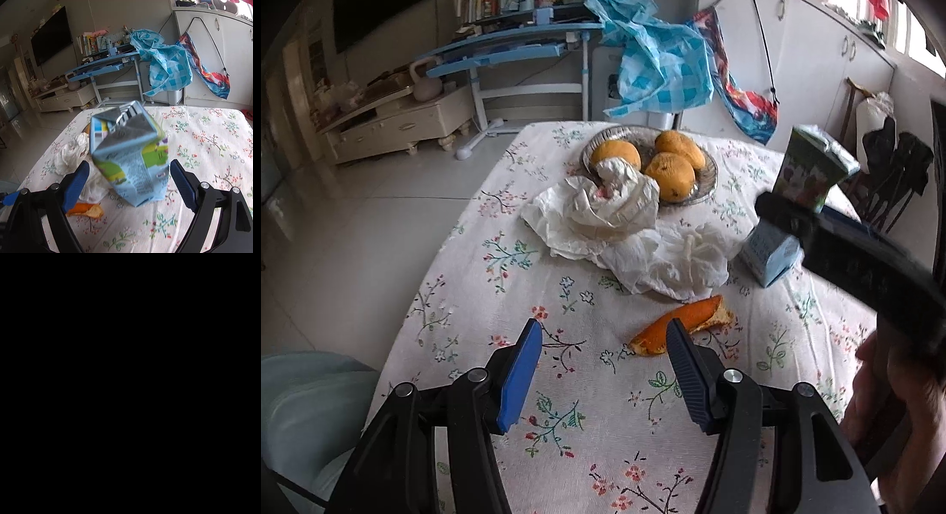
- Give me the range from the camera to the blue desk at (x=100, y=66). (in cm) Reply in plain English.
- It's roughly 94.5 cm from the lens.
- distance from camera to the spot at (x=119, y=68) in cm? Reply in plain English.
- Close to 85.9 cm.
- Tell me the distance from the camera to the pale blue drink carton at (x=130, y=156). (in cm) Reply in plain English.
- Roughly 8.5 cm from the viewpoint.
